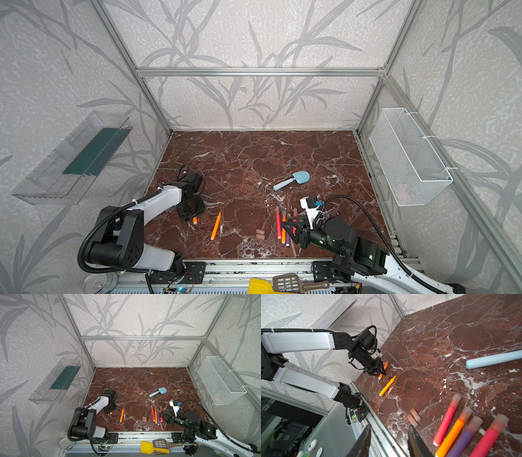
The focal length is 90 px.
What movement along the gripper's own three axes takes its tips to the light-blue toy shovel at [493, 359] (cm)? right 26.9 cm, up 1.9 cm, forward 15.9 cm
